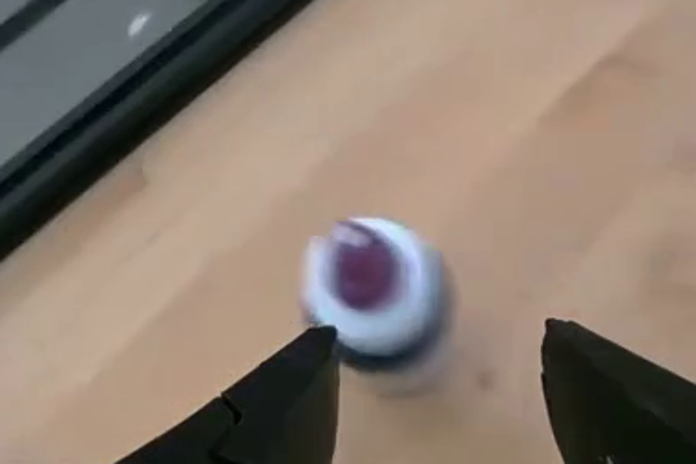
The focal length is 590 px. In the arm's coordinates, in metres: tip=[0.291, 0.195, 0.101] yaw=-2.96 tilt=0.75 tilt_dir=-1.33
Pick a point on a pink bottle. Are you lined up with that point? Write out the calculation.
Pink bottle: at (375, 287)
Going straight down, the gripper lands at: (429, 408)
Gap right in the picture ≈ -0.013 m
Gap up in the picture ≈ 0.017 m
Picture right, in the arm's axes = (cos(yaw), sin(yaw)) = (cos(-2.96), sin(-2.96)) = (-0.984, -0.181)
Picture up, in the arm's axes = (-sin(yaw), cos(yaw)) = (0.181, -0.984)
Move = gap right × picture right + gap up × picture up = -0.013 × (-0.984, -0.181) + 0.017 × (0.181, -0.984) = (0.016, -0.014) m
New position = tip + move = (0.291, 0.195) + (0.016, -0.014) = (0.307, 0.181) m
Length of the move = √(0.016² + (-0.014)²) = 0.021 m
Lined up (within 0.02 m)? 0.021 ≥ 0.02, so no
